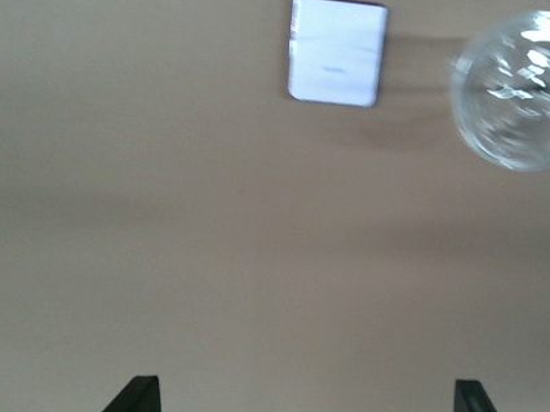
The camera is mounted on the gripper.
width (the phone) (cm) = 8.0
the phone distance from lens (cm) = 42.2
